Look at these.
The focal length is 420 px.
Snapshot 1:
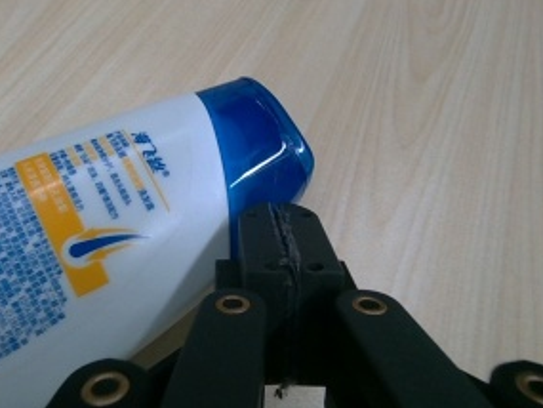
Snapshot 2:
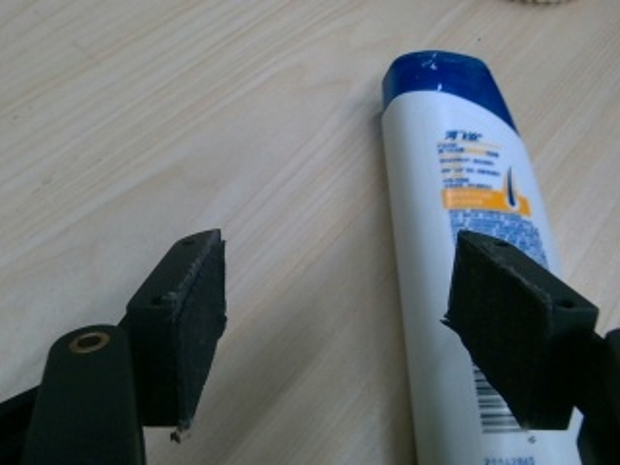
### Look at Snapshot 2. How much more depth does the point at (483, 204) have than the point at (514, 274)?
6.5 centimeters behind.

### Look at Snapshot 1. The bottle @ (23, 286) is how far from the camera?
About 8.1 centimeters from the camera.

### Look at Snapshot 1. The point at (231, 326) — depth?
Around 6.4 centimeters.

